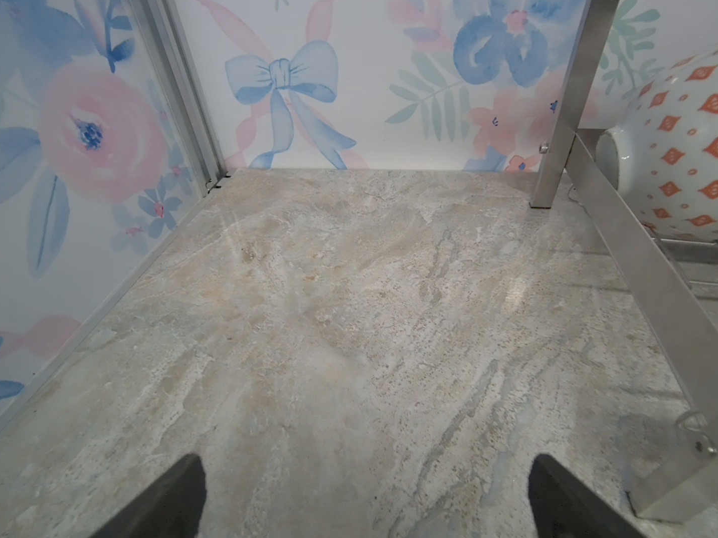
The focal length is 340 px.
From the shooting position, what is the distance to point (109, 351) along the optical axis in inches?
9.61

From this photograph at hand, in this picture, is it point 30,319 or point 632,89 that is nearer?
point 30,319

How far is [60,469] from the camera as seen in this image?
0.18 meters

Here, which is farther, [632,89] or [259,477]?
[632,89]

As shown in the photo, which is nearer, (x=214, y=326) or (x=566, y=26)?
(x=214, y=326)

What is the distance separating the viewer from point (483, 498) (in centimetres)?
15.9

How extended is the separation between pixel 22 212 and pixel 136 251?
0.12m

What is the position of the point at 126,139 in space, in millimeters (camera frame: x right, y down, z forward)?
(-252, -132, 379)

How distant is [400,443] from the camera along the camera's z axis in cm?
18.1

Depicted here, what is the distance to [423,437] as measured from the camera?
182 millimetres

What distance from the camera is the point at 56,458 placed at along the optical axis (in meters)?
0.19

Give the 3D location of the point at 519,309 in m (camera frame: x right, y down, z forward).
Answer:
(0.119, 0.029, 0.245)

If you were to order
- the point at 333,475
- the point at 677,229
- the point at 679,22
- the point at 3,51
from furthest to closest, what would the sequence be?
the point at 679,22, the point at 3,51, the point at 677,229, the point at 333,475

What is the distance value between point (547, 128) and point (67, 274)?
534mm

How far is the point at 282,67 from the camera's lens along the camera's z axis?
1.380 ft

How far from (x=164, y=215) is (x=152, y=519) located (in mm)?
432

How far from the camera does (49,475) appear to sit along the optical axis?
0.602ft

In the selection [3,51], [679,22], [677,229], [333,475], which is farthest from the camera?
[679,22]

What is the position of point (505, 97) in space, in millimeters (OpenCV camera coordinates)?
(175, -190, 400)

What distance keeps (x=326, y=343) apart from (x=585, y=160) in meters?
0.24

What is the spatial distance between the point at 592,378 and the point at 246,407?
0.694ft

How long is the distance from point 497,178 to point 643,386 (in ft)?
0.85

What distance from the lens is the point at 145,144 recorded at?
40.3 cm
